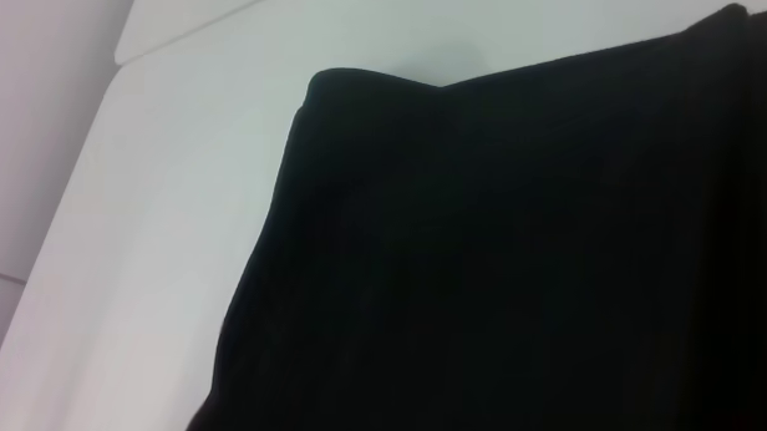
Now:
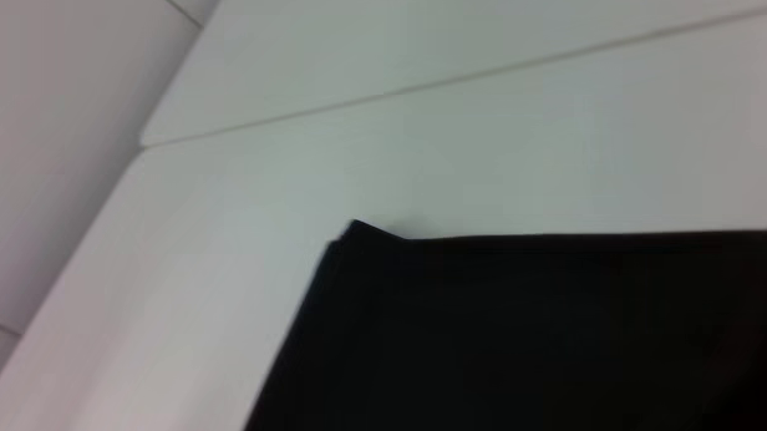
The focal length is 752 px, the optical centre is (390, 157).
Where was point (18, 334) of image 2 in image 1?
[23, 282]
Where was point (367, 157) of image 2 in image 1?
[362, 16]
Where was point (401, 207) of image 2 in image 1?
[409, 60]
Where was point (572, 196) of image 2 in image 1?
out of view
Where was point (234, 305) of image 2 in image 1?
[238, 206]
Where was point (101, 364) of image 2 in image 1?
[108, 294]
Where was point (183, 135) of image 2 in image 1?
[158, 43]
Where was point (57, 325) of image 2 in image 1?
[59, 263]
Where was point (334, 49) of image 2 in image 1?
out of view
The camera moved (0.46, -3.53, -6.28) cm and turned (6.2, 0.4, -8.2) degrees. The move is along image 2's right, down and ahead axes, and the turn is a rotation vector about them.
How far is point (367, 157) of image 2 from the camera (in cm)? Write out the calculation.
In image 1: (362, 16)
Lens distortion: small
Without the rotation = (362, 16) rotated by (-6.2, -0.4, 8.2) degrees = (372, 96)
Parallax in y = 96 - 157 = -61 px
Pixels from centre = 96 - 157 = -61 px
Depth = (focal length · move down - pixels from centre · move ahead) / parallax = (752 · (-3.53) - (-61) · (-6.28)) / (-61) = (-2654.56 - 383.08) / (-61) = -3037.64 / (-61) = 49.8 cm
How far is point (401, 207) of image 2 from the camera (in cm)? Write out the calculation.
In image 1: (409, 60)
Lens distortion: small
Without the rotation = (409, 60) rotated by (-6.2, -0.4, 8.2) degrees = (411, 145)
Parallax in y = 145 - 207 = -62 px
Pixels from centre = 145 - 157 = -12 px
Depth = (focal length · move down - pixels from centre · move ahead) / parallax = (752 · (-3.53) - (-12) · (-6.28)) / (-62) = (-2654.56 - 75.36) / (-62) = -2729.92 / (-62) = 44.0 cm
